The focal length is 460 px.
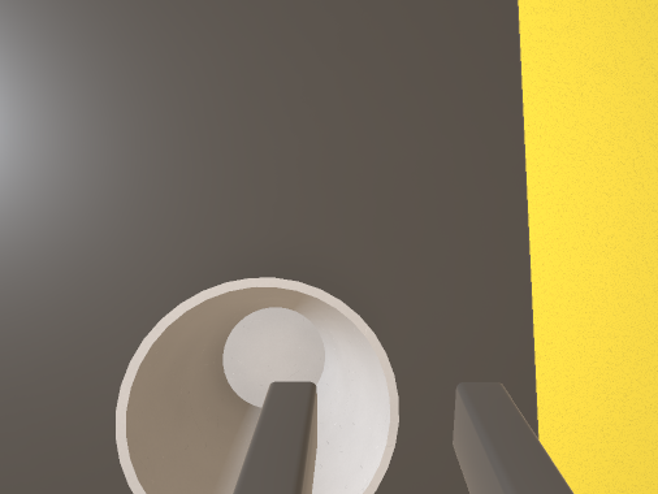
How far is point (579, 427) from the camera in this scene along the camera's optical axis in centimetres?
108.6

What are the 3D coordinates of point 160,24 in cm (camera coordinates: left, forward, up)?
(9.3, 26.6, 12.4)

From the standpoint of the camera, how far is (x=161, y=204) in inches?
10.19

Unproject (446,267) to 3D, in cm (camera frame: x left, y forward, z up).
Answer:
(-7.0, 26.9, -1.2)

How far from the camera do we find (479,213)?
27.3cm

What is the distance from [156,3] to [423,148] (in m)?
0.17

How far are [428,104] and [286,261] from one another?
0.13 m

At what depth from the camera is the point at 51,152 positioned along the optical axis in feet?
0.84

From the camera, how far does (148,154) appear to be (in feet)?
0.85

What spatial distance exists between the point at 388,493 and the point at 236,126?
0.23 metres

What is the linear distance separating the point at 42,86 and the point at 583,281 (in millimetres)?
1173

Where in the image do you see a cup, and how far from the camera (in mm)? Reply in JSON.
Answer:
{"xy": [221, 393], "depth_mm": 235}

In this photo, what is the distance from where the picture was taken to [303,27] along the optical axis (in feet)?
0.89

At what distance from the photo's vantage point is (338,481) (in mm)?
162

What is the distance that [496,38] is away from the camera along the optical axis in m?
0.28
